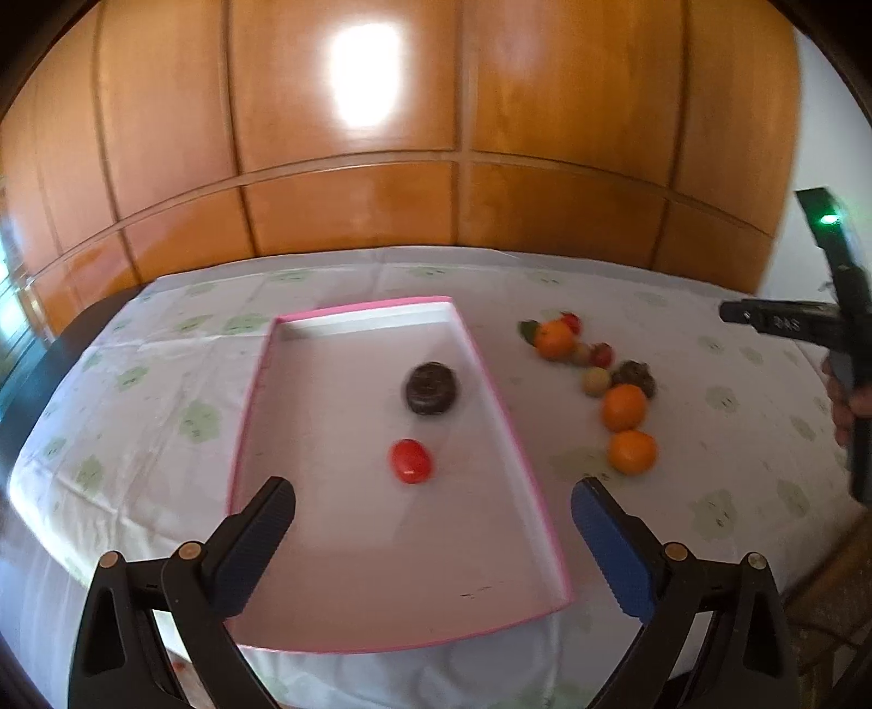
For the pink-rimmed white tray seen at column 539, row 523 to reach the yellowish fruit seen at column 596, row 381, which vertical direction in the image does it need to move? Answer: up
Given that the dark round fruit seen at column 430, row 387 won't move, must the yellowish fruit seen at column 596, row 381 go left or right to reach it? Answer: left
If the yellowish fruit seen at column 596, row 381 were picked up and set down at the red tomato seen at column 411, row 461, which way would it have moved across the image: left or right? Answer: left
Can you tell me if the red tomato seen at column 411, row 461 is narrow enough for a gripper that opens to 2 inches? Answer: yes
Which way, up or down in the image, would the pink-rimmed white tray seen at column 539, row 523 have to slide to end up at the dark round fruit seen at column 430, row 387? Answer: up
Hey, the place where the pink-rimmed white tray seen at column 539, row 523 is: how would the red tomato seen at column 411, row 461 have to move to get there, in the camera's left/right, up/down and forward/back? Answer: right 3.1 inches, then down 1.4 inches, then back 1.0 inches
